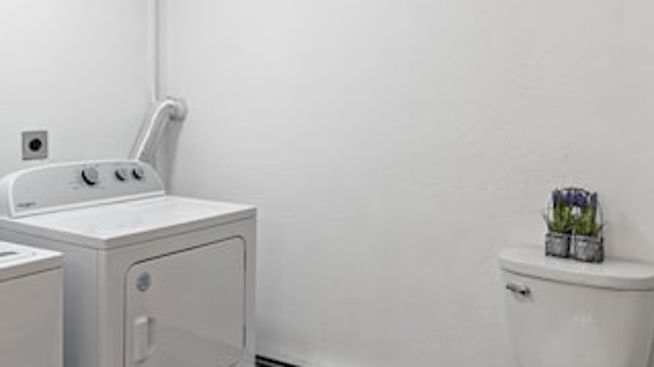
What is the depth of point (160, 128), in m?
2.787
